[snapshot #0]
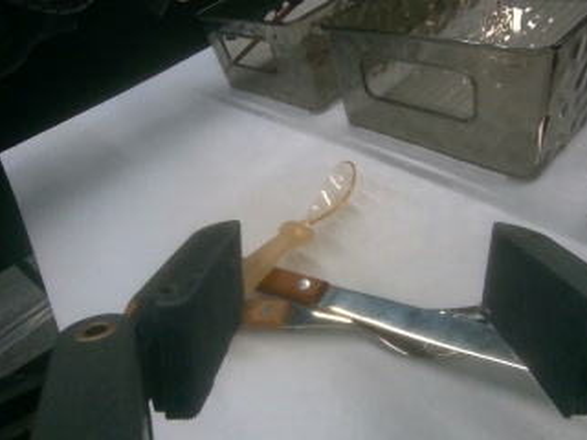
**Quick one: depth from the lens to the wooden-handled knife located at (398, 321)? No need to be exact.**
7 inches.

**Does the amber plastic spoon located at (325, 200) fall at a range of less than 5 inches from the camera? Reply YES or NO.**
NO.

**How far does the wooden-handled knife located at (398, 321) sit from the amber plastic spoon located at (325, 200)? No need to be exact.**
4 inches.

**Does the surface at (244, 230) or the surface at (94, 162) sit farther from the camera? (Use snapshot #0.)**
The surface at (94, 162).

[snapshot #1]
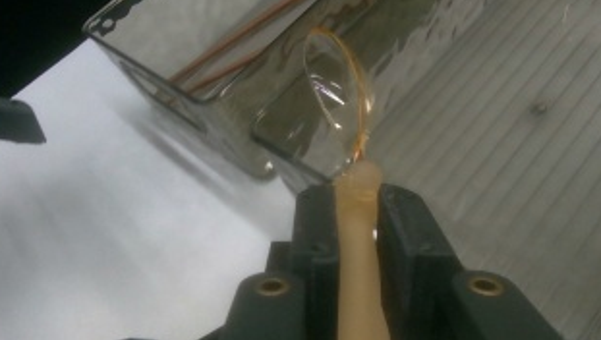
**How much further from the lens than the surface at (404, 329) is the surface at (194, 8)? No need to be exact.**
11 inches.

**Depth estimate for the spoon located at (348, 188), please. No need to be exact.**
5 inches.

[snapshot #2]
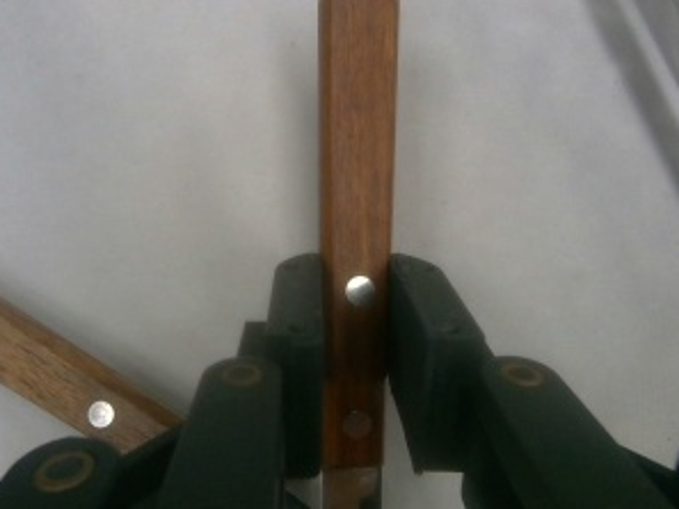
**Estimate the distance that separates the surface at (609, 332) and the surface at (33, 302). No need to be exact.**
6 inches.

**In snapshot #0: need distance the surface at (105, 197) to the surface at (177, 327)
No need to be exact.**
12 inches.

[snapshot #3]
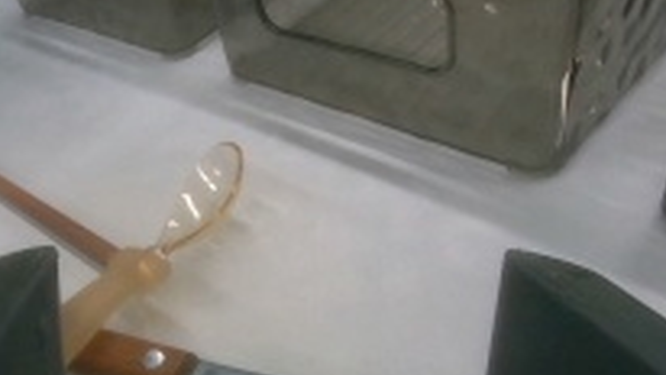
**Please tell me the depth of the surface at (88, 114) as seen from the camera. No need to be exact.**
12 inches.

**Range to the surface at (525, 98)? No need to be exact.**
9 inches.

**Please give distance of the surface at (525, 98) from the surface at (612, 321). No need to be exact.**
6 inches.

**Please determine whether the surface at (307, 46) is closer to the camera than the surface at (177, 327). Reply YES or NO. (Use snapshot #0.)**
NO.

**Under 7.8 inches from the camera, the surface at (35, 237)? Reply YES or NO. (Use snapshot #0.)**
NO.

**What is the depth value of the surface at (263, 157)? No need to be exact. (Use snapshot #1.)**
10 inches.

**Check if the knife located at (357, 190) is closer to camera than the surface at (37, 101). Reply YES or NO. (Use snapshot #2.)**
YES.

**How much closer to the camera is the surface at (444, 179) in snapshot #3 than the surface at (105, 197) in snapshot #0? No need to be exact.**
4 inches.

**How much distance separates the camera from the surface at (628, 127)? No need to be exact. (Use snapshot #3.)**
10 inches.

